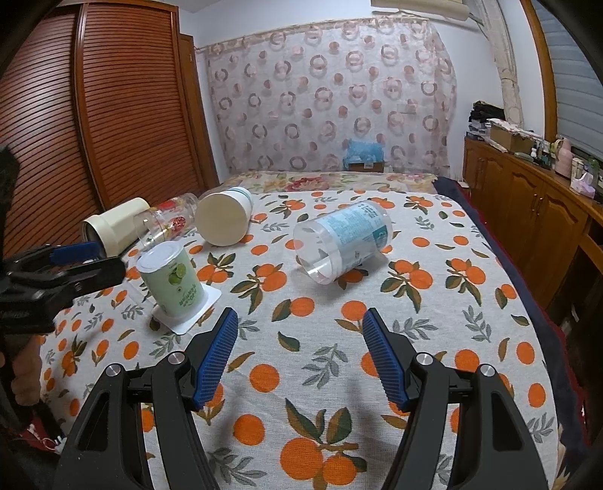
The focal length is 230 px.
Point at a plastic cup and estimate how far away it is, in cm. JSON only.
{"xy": [331, 244], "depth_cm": 18.0}
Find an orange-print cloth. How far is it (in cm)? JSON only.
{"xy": [300, 412], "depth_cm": 11.7}
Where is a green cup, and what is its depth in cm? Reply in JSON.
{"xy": [166, 269], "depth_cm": 16.3}
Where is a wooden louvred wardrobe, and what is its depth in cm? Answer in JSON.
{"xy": [136, 111], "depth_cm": 76.0}
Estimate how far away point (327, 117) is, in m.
1.807
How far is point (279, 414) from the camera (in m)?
0.117
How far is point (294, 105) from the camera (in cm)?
179.5
